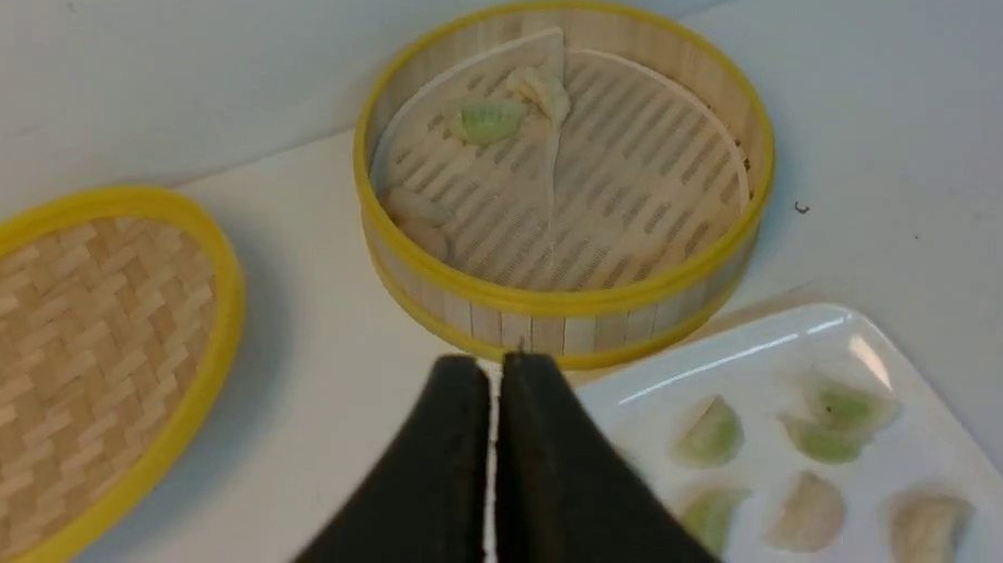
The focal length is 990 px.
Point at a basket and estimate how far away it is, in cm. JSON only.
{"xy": [580, 260], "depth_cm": 58.8}
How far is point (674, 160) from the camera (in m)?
0.635
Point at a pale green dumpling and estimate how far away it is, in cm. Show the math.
Location: (711, 444)
Edges: (695, 465), (735, 411)
Size in pixels = sqrt((735 - 695)**2 + (465 - 411)**2) = 67 px
Actual size ~ 3.8 cm
Depth = focal length * actual size / size in pixels = 990 * 3.8 / 67 = 56.1 cm
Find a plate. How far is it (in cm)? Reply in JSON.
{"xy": [745, 364], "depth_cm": 56.3}
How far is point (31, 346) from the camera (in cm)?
59.0
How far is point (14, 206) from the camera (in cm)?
64.6
